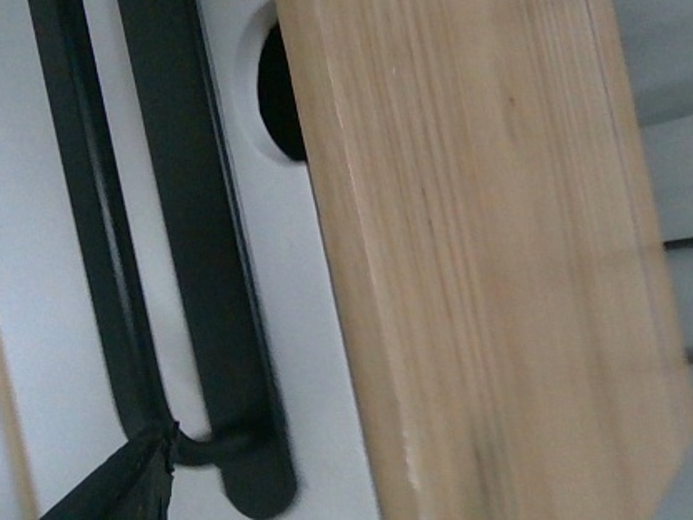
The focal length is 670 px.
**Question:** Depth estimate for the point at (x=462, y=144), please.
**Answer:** Around 19.4cm.

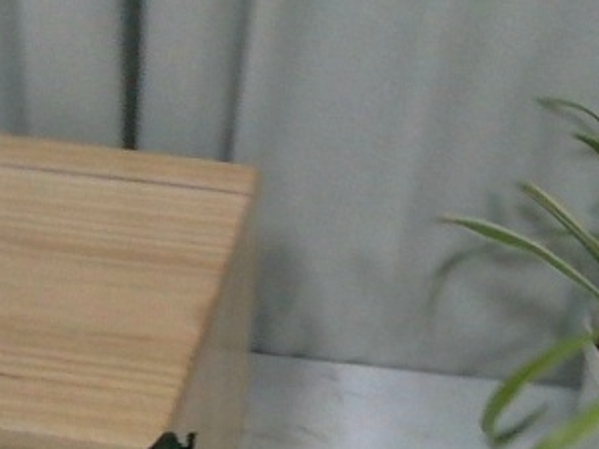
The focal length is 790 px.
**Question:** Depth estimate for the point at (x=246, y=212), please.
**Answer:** Around 46.2cm.

